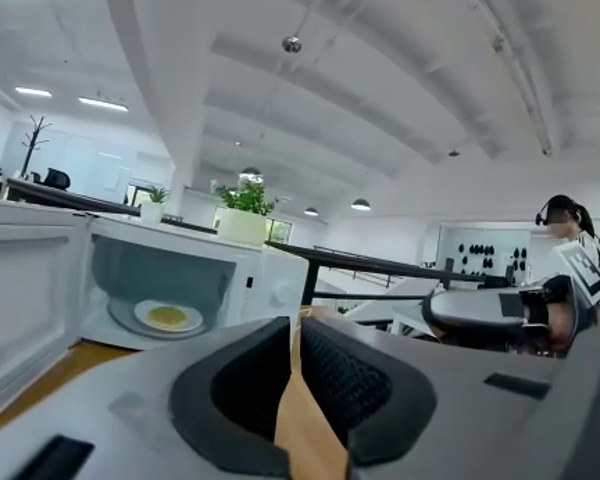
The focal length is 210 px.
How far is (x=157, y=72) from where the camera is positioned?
133.2cm

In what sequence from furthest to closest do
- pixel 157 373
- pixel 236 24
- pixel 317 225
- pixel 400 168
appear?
pixel 317 225 → pixel 400 168 → pixel 236 24 → pixel 157 373

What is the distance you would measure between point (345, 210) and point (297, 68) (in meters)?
4.282

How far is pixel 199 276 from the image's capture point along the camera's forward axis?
23.77 inches

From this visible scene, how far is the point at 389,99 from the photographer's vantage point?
2.968 meters

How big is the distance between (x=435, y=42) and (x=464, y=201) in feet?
12.266

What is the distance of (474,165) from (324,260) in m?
5.202

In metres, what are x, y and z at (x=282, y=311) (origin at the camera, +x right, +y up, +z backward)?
(-0.034, -0.145, -0.416)

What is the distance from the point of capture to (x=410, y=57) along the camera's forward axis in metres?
2.013

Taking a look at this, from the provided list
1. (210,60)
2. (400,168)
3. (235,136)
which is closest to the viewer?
(210,60)

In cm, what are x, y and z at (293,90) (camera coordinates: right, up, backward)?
(-8.6, 257.3, -309.5)

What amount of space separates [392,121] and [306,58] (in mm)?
2089

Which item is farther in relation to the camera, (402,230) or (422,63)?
(402,230)

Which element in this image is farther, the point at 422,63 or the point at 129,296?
the point at 422,63

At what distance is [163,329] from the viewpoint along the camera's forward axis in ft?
1.181

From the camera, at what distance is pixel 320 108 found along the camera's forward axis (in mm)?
3466

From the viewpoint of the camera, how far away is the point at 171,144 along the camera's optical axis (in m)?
2.951

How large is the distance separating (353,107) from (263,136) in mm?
2154

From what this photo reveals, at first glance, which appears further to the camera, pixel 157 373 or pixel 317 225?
pixel 317 225

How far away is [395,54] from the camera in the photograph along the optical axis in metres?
1.967

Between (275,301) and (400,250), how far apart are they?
5.959 m

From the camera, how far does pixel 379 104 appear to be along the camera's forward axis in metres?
3.172

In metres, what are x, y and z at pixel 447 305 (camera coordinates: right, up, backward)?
(0.116, -0.054, -0.146)
